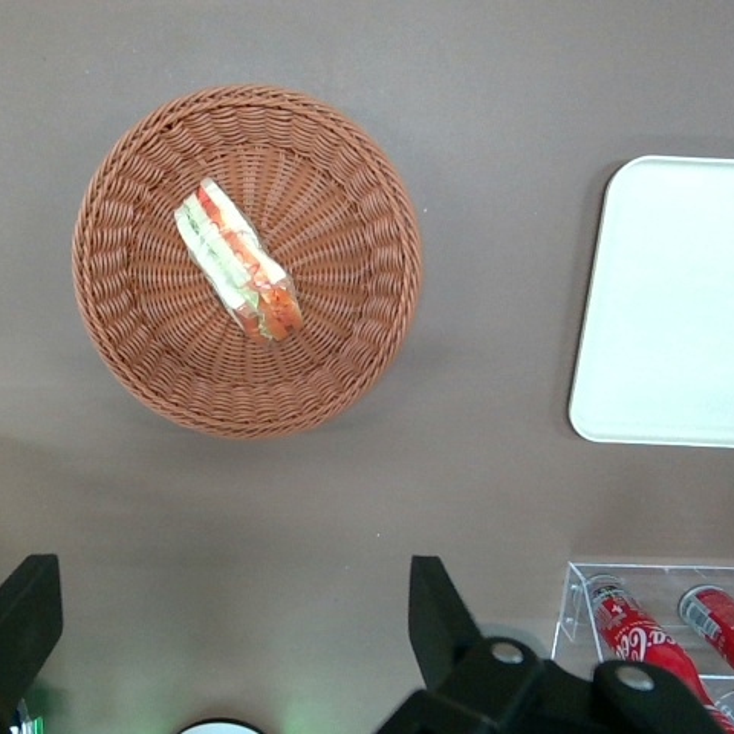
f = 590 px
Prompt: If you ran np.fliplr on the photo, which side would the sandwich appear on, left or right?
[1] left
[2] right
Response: 2

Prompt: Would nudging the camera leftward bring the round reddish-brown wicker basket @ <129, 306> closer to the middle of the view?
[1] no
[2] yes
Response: 2

